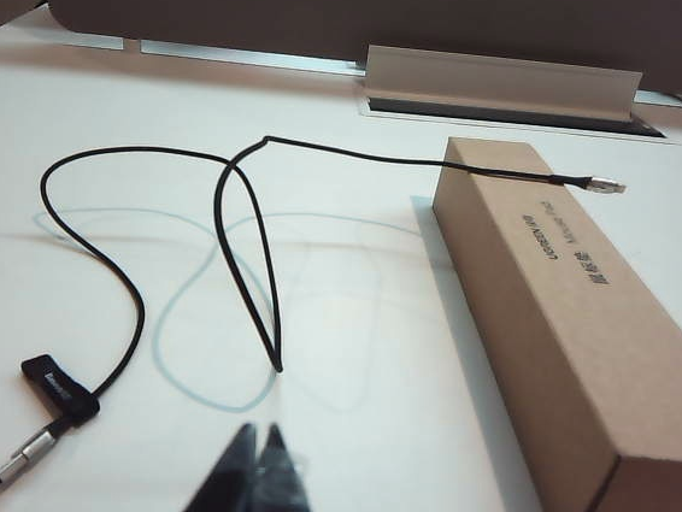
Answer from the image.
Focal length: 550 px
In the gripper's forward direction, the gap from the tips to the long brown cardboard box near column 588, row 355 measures 11.6 centimeters.
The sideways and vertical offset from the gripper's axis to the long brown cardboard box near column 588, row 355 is 12.6 centimeters right and 8.5 centimeters down.
